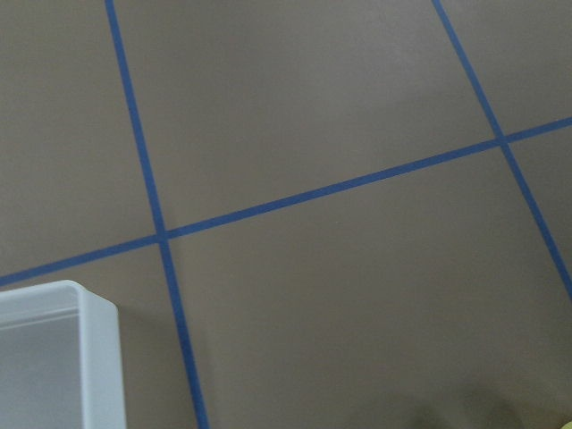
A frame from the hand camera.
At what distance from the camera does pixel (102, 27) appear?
50.4 cm

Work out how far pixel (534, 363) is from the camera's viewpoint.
41.8 cm

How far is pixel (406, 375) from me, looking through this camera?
40.9 cm

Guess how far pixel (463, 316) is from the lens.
42.8 cm

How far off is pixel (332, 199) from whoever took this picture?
45.6 cm

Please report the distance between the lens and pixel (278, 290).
42.7 cm

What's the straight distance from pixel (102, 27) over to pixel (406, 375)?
52.5 cm

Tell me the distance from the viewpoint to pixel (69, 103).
47.5 cm

